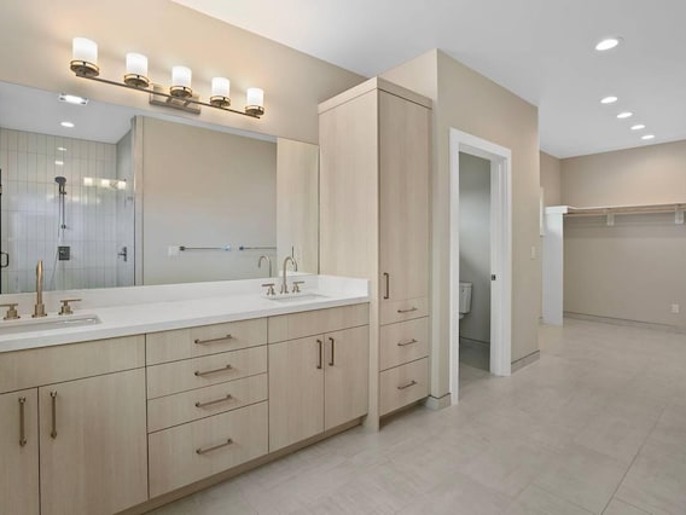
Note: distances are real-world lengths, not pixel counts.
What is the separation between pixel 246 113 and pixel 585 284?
5892mm

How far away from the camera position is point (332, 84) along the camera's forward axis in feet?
9.75

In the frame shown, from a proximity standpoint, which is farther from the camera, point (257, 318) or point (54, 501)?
point (257, 318)

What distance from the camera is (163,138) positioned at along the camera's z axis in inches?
86.1

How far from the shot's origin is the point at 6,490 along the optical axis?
131 cm

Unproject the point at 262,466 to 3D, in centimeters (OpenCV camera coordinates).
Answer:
(-44, 115, 203)

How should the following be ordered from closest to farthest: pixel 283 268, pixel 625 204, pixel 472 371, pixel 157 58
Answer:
pixel 157 58 < pixel 283 268 < pixel 472 371 < pixel 625 204

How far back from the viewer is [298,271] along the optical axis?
9.08 ft

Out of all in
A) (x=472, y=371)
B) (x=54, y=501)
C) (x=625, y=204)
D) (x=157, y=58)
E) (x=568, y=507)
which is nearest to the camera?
(x=54, y=501)

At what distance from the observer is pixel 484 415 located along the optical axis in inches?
106

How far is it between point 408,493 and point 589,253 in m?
5.59

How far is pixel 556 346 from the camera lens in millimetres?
4513

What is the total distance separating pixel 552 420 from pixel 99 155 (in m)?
3.32

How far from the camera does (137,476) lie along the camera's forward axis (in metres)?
1.56

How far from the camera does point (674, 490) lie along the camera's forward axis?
187 cm

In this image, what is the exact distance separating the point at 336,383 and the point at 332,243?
3.25 feet

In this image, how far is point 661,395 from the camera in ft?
9.99

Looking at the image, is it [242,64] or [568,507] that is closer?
[568,507]

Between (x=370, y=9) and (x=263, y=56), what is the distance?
781 mm

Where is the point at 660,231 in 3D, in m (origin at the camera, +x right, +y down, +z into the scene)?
(4.46, -0.37, 5.28)

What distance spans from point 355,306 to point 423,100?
1.57 meters

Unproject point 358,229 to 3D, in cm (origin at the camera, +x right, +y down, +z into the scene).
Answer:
(10, -19, 252)

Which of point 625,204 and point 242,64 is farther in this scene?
point 625,204
